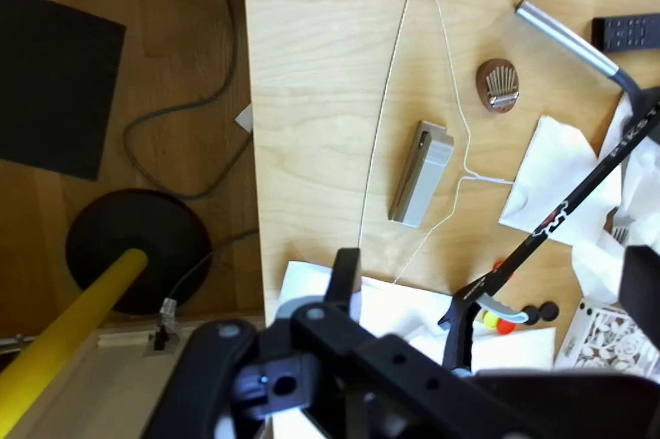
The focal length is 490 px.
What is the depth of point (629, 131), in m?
0.683
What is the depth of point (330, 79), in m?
0.586
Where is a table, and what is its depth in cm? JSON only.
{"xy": [314, 96], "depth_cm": 58.7}
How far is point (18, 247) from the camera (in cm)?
125.3
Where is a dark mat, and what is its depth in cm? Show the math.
Location: (39, 76)
Endpoints: (21, 164), (52, 1)
Span in pixels = √((52 − 21)² + (164 − 1)²) = 166 px
True span ≈ 40.0 cm
Distance from the camera = focal length × true span / span in pixels = 490 × 40.0 / 166 = 118.1 cm
